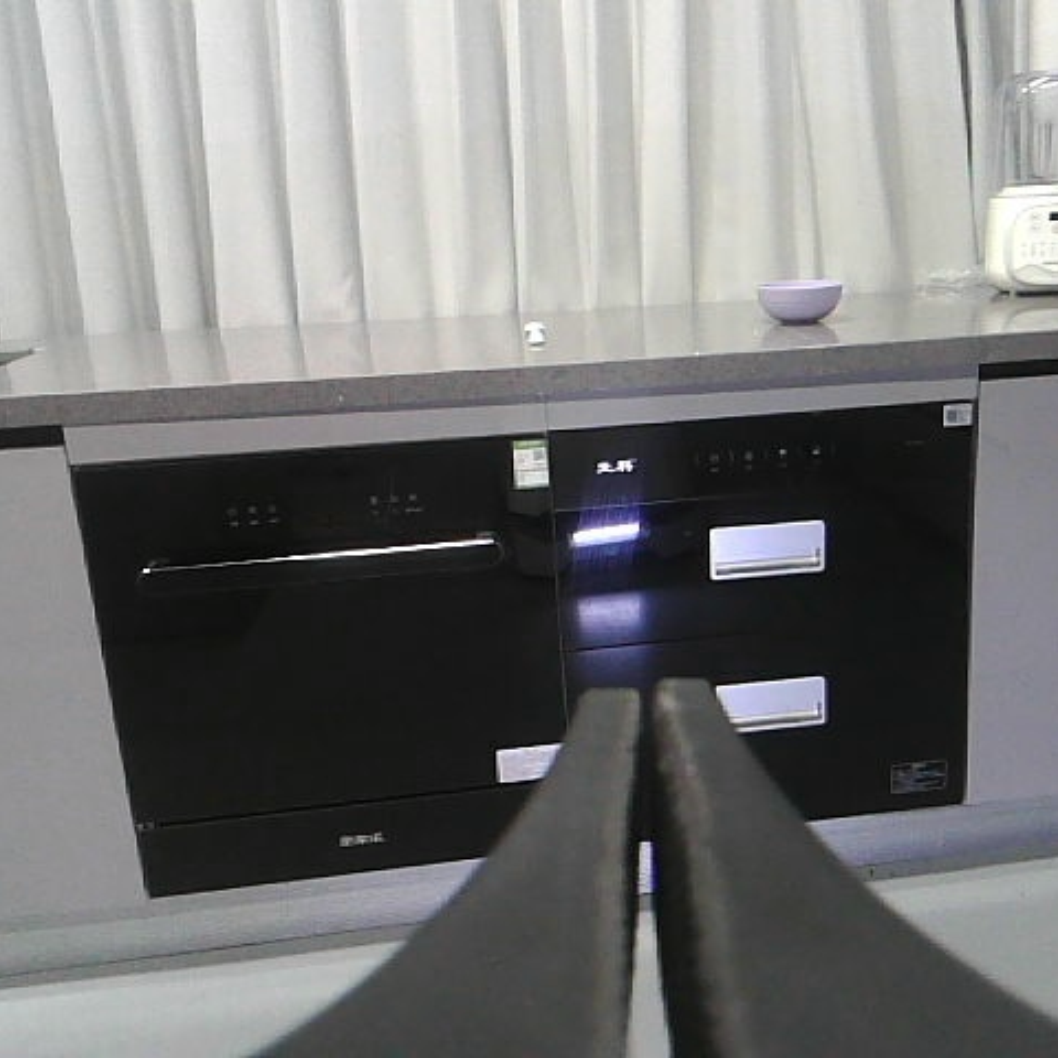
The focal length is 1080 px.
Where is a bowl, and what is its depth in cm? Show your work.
Pixel: (792, 298)
Endpoints: (759, 301), (838, 301)
Size in pixels = 838 − 759 = 79 px
Real size ≈ 11.8 cm
Distance from the camera = focal length × real size ÷ size in pixels = 1080 × 11.8 ÷ 79 = 161.3 cm
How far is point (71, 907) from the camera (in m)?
1.499
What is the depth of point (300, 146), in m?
1.878
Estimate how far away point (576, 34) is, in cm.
188.8
